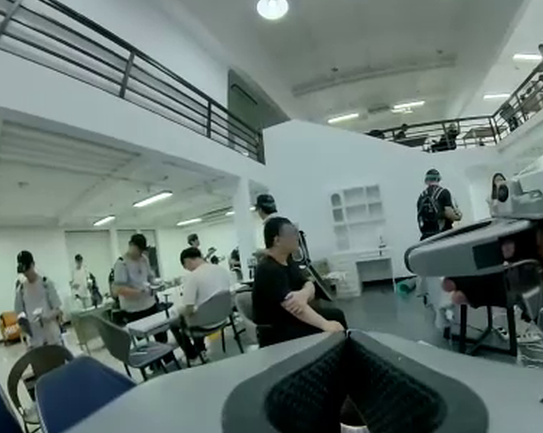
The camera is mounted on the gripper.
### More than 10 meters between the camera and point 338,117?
Nope.

